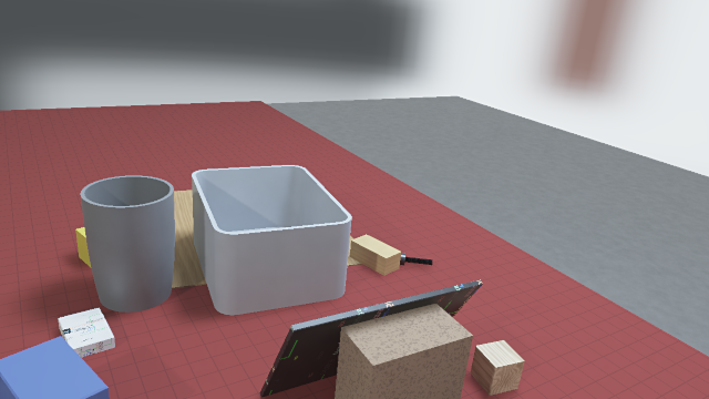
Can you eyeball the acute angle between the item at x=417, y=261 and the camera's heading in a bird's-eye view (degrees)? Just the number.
88
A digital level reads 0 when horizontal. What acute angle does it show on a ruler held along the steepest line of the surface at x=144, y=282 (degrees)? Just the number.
85
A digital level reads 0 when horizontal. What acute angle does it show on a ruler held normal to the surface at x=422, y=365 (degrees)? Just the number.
0
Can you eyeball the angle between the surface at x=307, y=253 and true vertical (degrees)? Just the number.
0
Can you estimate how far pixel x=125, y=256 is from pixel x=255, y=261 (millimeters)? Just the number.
122
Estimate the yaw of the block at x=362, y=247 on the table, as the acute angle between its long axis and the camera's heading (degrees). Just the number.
48
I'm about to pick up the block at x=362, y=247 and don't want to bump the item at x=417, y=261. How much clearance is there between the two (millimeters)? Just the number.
5
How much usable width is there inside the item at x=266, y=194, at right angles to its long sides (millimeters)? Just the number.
138
